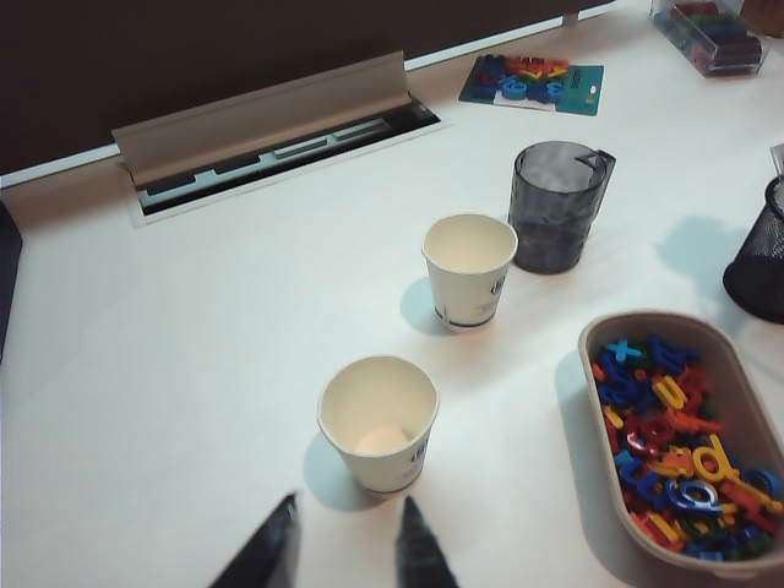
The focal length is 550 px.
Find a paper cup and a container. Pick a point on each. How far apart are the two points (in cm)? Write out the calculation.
Paper cup: at (380, 403), depth ≈ 39.5 cm
Container: at (747, 431), depth ≈ 37.4 cm
Gap across the image ≈ 24.7 cm
Depth gap = 39.5 - 37.4 = 2.1 cm
Straight-line distance = sqrt(gap across the image^2 + depth gap^2) = sqrt(24.7^2 + 2.1^2) = 24.8 cm
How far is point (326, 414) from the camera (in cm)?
34.8
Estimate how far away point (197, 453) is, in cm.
41.8
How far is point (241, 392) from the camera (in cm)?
45.3
